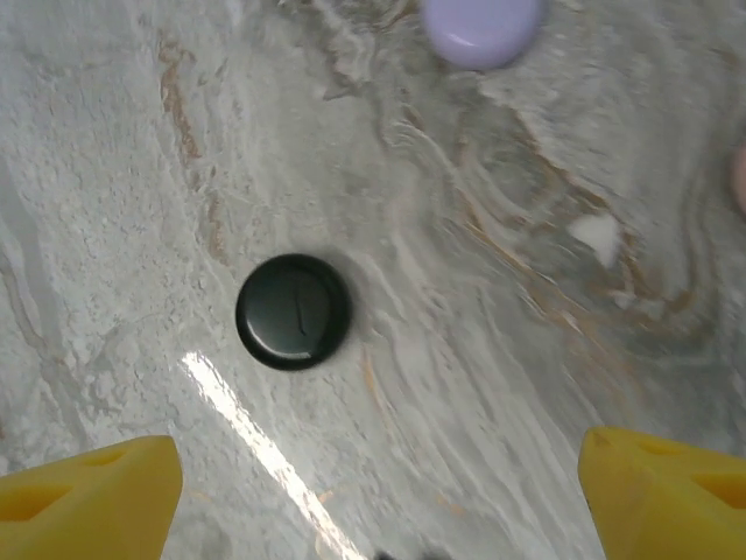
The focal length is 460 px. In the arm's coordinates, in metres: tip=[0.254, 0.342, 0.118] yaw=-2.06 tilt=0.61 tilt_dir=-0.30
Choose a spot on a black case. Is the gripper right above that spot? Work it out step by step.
Black case: pixel (293, 312)
Going straight down, the gripper lands at: (410, 400)
Error right in the image ≈ -0.046 m
Error up in the image ≈ 0.037 m
Image right, in the arm's axes = (cos(yaw), sin(yaw)) = (cos(-2.06), sin(-2.06)) = (-0.470, -0.883)
Image up, in the arm's axes = (-sin(yaw), cos(yaw)) = (0.883, -0.470)
Move = error right · image right + error up · image up = -0.046 · (-0.470, -0.883) + 0.037 · (0.883, -0.470) = (0.054, 0.023) m
New position = tip + move = (0.254, 0.342) + (0.054, 0.023) = (0.308, 0.365) m
Distance to move = √(0.054² + 0.023²) = 0.059 m
Lined up (within 0.02 m)? 0.059 ≥ 0.02, so no
